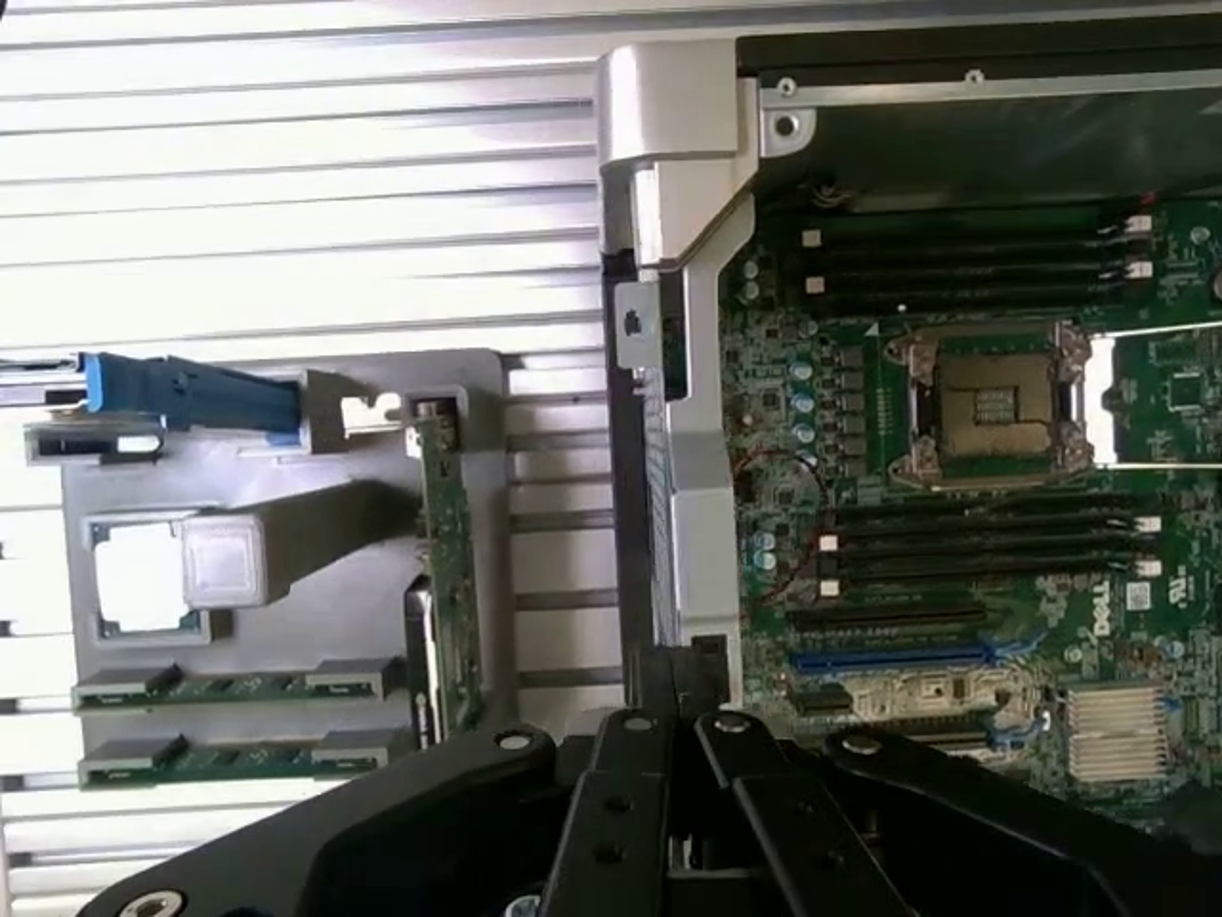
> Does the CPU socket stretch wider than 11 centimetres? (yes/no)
no
